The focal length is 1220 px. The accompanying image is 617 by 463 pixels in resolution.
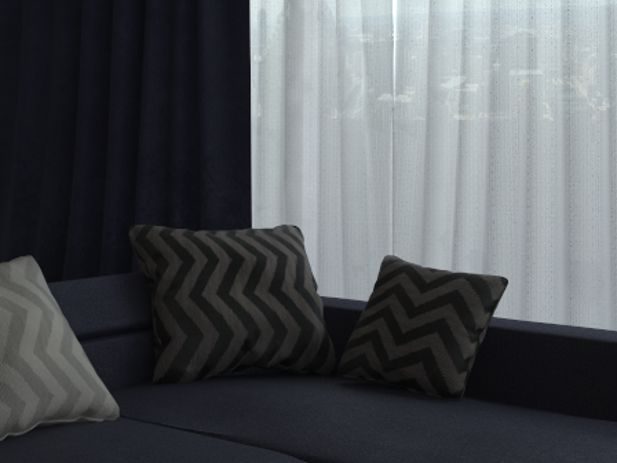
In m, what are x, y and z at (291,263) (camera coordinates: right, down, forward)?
(-0.05, 0.10, 3.78)

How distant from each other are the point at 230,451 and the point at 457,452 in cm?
51

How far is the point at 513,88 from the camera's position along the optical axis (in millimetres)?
4185

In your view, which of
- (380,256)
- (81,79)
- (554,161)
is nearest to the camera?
(554,161)

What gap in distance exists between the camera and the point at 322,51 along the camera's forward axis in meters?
4.56

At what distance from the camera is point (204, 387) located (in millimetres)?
3460

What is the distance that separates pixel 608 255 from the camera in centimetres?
404

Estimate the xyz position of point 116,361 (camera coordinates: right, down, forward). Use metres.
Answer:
(-0.55, 0.37, 3.51)

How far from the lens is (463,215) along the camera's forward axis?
4307 mm

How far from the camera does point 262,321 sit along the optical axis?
363 centimetres

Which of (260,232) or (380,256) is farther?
(380,256)

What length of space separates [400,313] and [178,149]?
1626 millimetres

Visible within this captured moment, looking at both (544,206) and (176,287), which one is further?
(544,206)

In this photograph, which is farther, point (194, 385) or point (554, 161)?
point (554, 161)

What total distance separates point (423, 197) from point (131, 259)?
4.62 feet

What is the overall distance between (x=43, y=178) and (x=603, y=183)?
8.08 feet

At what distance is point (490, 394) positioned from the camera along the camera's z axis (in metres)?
3.58

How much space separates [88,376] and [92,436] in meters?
0.19

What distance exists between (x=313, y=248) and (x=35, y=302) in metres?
1.82

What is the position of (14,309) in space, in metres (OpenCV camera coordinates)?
(-0.71, 0.19, 2.95)

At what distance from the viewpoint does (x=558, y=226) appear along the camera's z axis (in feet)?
13.6

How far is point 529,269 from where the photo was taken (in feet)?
13.7

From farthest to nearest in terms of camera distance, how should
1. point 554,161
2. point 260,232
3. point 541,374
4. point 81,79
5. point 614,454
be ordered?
1. point 81,79
2. point 554,161
3. point 260,232
4. point 541,374
5. point 614,454
